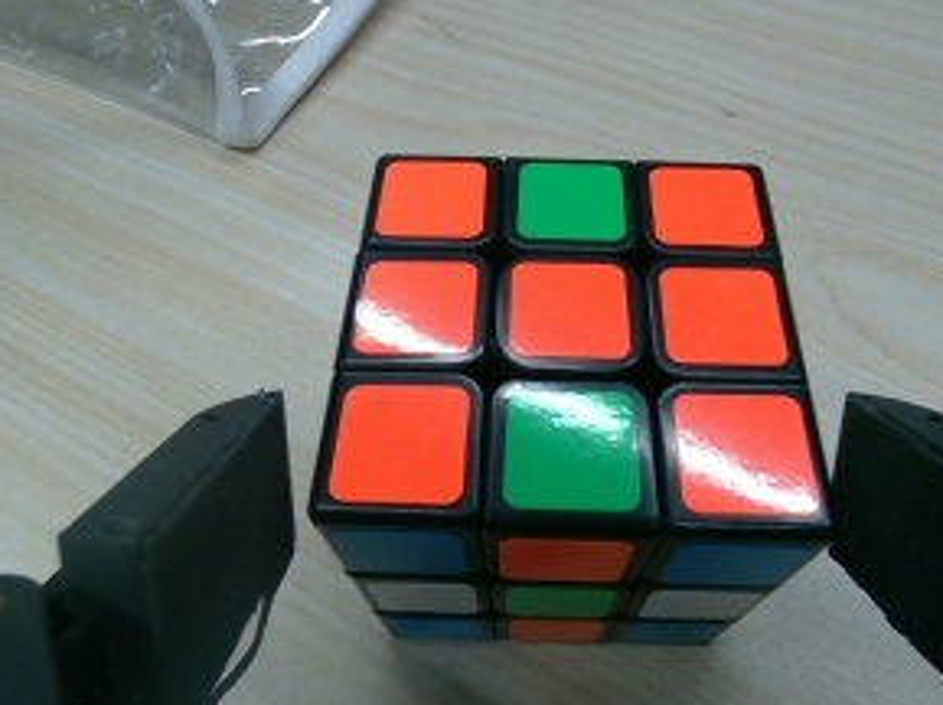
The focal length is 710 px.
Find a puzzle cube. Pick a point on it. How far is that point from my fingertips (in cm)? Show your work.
Where the fingertips would meet: at (554, 422), depth ≈ 11.2 cm
Puzzle cube: at (569, 487), depth ≈ 7.6 cm
Ahead = object depth - fingertip depth = 7.6 - 11.2 = -3.6 cm
Right of the fingertips ≈ -0.1 cm
Down from the fingertips ≈ 0.5 cm
Distance = √(ahead² + right² + down²) = √((-3.6)² + (-0.1)² + 0.5²) = 3.6 cm
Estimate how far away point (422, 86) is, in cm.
20.0
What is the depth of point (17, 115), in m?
0.20
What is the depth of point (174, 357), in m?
0.15
